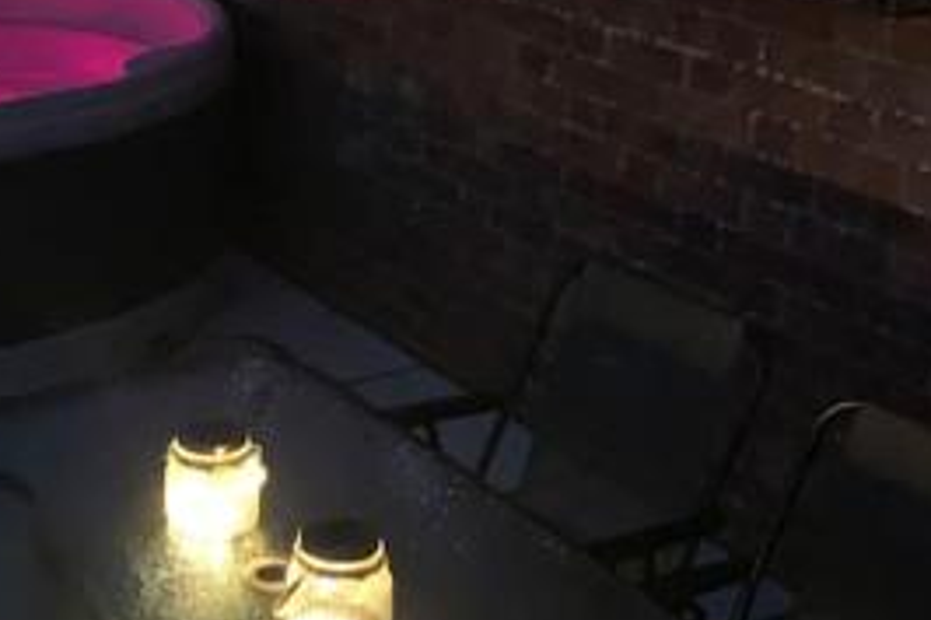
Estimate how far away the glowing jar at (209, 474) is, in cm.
240.4
